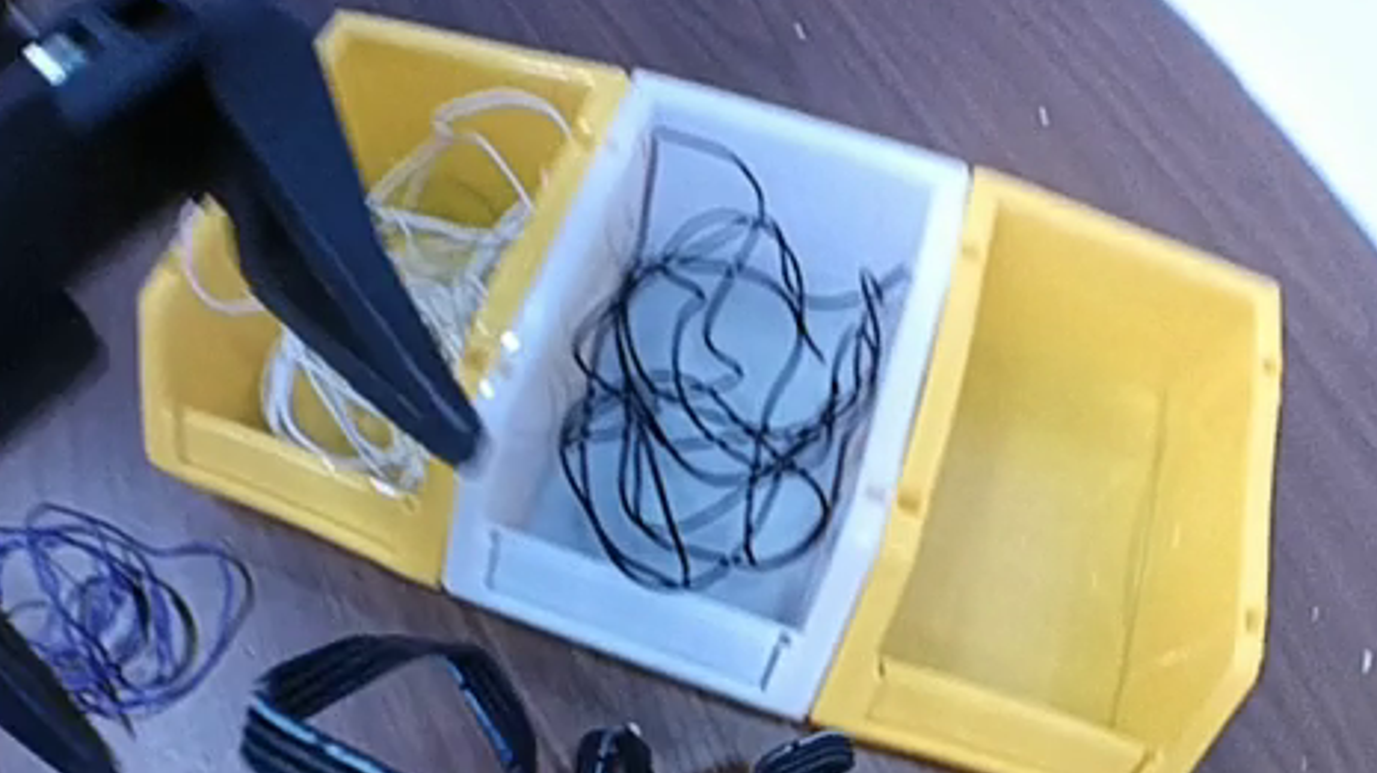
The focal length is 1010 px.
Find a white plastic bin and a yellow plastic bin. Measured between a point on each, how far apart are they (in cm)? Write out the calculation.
White plastic bin: at (857, 199), depth ≈ 33.3 cm
Yellow plastic bin: at (1055, 635), depth ≈ 32.2 cm
Difference across the image ≈ 16.7 cm
Depth difference = 33.3 - 32.2 = 1.1 cm
Distance = √(difference across the image² + depth difference²) = √(16.7² + 1.1²) = 16.7 cm
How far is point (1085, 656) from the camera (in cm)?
31.8
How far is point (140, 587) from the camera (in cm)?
34.7
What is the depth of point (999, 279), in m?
0.333
